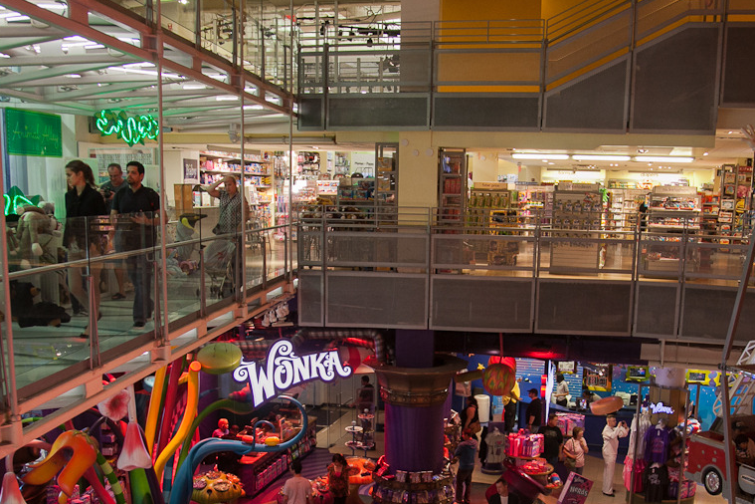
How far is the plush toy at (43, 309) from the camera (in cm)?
542.2
